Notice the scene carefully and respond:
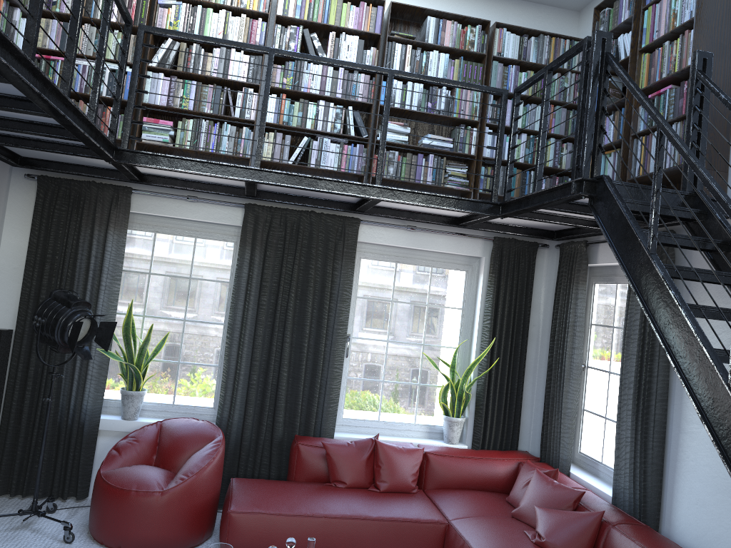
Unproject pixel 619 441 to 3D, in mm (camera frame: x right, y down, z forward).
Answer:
(1663, 1259, 4132)

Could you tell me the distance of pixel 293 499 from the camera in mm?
4197

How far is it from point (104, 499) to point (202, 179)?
233cm

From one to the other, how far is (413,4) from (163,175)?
2568mm

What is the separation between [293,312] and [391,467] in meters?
1.39

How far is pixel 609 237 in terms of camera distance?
321 centimetres

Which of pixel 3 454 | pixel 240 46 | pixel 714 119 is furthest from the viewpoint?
pixel 3 454

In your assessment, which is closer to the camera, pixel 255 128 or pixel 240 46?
pixel 240 46

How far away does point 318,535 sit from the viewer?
401 cm

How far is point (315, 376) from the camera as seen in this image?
16.4 feet

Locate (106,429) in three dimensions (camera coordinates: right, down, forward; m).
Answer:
(-1.97, 1.38, 4.80)

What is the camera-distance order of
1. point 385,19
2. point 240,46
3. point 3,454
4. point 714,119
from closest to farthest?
point 714,119 → point 240,46 → point 3,454 → point 385,19

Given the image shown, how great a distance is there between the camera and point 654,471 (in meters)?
3.83

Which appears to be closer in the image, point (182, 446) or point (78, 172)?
point (182, 446)

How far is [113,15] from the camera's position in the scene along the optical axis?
187 inches

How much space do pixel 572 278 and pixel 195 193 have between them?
121 inches

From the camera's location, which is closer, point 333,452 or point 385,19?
point 333,452

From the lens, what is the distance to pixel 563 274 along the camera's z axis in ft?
16.9

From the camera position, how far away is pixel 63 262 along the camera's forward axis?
187 inches

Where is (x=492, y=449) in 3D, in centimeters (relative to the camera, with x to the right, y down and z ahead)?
(106, 169, 531)

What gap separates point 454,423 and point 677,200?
2.68 metres

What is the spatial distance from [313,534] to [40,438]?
2.22 m

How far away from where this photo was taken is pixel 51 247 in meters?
4.73
